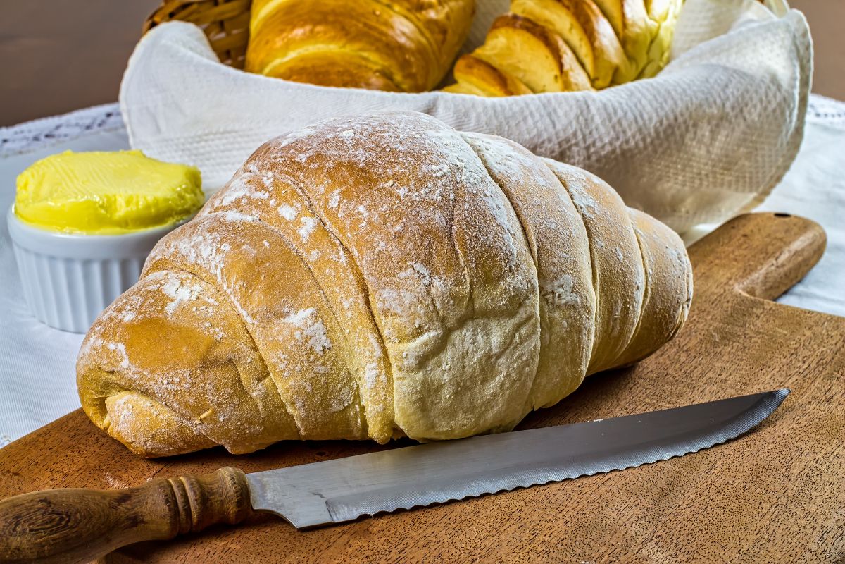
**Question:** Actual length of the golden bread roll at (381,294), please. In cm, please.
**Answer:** 19.9

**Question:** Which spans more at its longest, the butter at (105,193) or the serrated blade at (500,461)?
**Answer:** serrated blade

